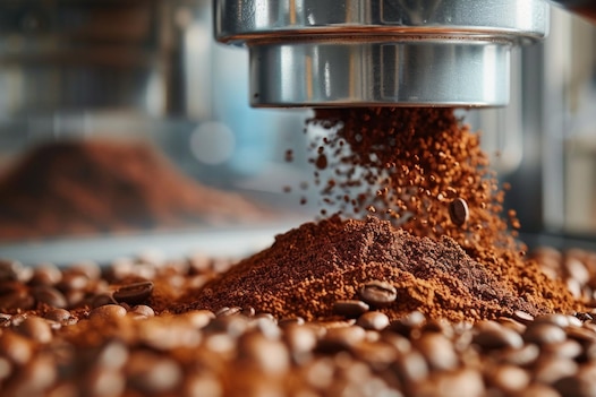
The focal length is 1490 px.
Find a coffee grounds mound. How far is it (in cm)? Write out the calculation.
Location: (356, 264)
Endpoints: (176, 308), (567, 304)
Span in the image = sqrt((567 - 176)^2 + (308 - 304)^2) = 391 px
Real span ≈ 9.1 cm
Distance from the camera = focal length * real span / span in the image = 1490 * 9.1 / 391 = 34.7 cm
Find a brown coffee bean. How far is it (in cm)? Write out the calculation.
Location: (499, 338)
Endpoints: (474, 337), (522, 341)
Span in the image = sqrt((522 - 474)^2 + (341 - 337)^2) = 48 px
Real span ≈ 1.0 cm
Distance from the camera = focal length * real span / span in the image = 1490 * 1.0 / 48 = 31.0 cm
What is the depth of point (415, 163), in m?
0.364
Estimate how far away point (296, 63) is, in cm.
34.9
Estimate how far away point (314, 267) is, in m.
0.348
